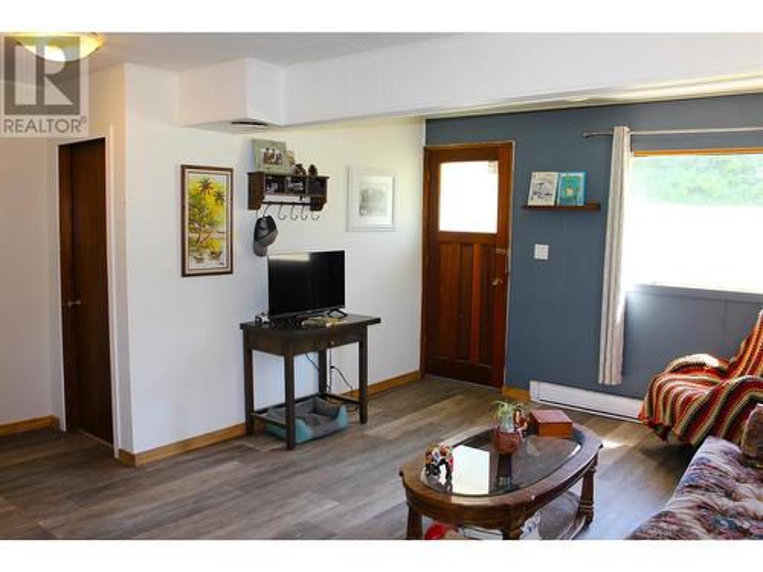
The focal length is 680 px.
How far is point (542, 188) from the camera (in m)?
5.121
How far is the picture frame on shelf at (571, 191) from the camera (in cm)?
499.6
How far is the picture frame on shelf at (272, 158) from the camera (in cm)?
444.5
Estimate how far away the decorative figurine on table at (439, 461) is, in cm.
277.1
